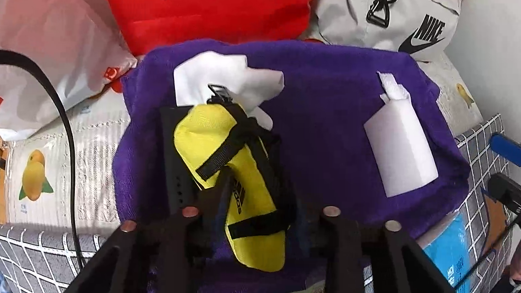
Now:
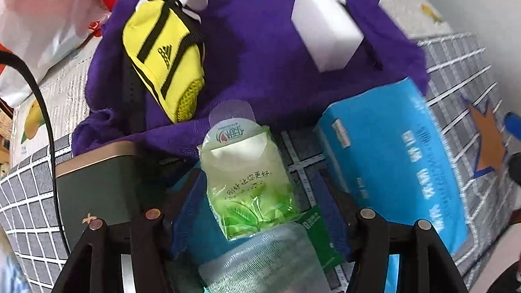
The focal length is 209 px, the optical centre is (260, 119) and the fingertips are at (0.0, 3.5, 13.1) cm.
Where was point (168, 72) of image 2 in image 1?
[240, 209]
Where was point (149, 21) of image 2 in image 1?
[212, 135]
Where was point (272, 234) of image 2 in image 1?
out of view
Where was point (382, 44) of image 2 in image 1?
[436, 154]
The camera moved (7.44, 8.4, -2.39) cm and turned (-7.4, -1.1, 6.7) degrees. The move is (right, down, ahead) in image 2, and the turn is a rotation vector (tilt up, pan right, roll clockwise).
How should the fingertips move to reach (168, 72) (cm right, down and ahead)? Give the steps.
Match in image 1: (240, 209)
Lens distortion: too large to triangulate
Depth by eye ~ 15.3 cm
Right of the camera ~ -7.4 cm
Down from the camera ~ -3.8 cm
From the fingertips = (right, down, depth) - fingertips = (-7.4, -3.8, 15.3) - (0.0, 3.5, 13.1) = (-7.4, -7.3, 2.2) cm
Between the fingers? no
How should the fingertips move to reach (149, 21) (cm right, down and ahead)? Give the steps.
Match in image 1: (212, 135)
Lens distortion: too large to triangulate
Depth by eye ~ 14.8 cm
Right of the camera ~ -9.6 cm
Down from the camera ~ -8.6 cm
From the fingertips = (right, down, depth) - fingertips = (-9.6, -8.6, 14.8) - (0.0, 3.5, 13.1) = (-9.6, -12.1, 1.7) cm
Between the fingers? no
